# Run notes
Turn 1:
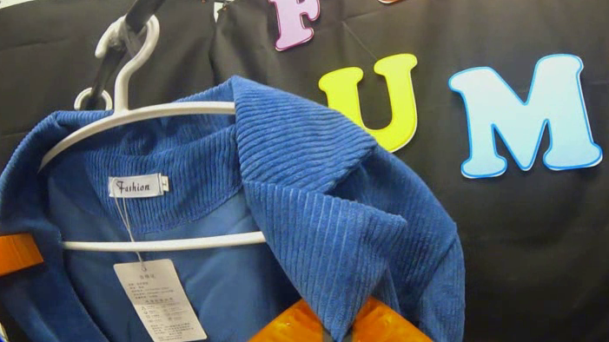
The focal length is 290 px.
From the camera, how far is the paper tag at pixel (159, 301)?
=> 0.167 meters.
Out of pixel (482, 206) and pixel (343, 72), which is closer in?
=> Pixel (482, 206).
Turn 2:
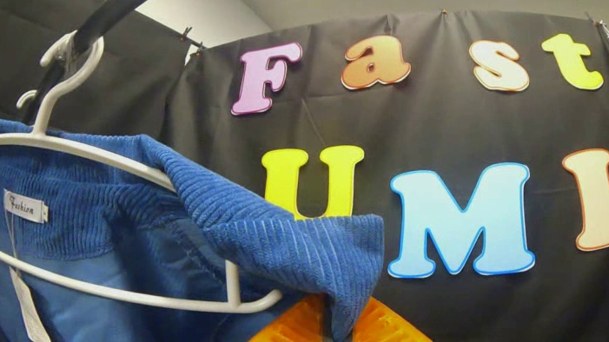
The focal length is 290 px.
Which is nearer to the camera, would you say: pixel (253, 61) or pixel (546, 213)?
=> Pixel (546, 213).
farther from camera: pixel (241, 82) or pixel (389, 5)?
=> Pixel (389, 5).
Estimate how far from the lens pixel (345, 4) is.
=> 2.144 meters.
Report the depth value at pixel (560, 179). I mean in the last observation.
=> 0.453 meters.
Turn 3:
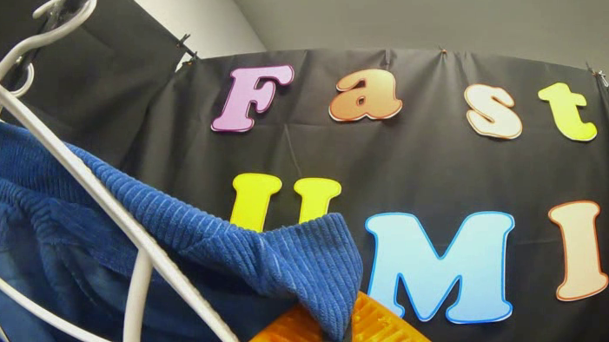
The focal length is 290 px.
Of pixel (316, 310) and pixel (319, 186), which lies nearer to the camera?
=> Pixel (316, 310).
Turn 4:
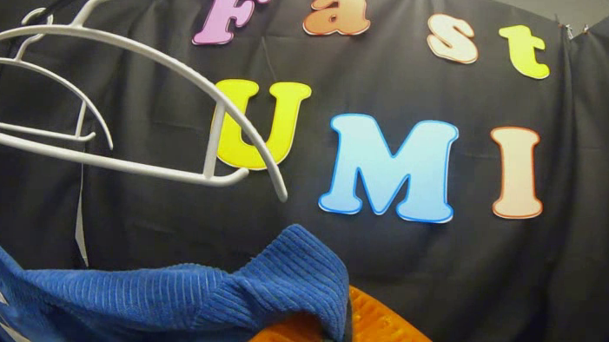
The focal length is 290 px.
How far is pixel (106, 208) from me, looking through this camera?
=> 0.805 meters.
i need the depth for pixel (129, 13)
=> 0.814 meters.
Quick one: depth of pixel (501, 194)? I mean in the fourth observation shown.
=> 0.606 meters.
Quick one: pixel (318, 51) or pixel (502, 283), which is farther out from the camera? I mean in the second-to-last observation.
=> Pixel (318, 51).
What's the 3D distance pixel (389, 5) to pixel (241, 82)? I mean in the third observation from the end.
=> 2.020 meters.
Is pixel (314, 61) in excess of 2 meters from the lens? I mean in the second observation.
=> Nope.
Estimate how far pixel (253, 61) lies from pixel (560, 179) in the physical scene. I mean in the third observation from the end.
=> 1.086 meters.
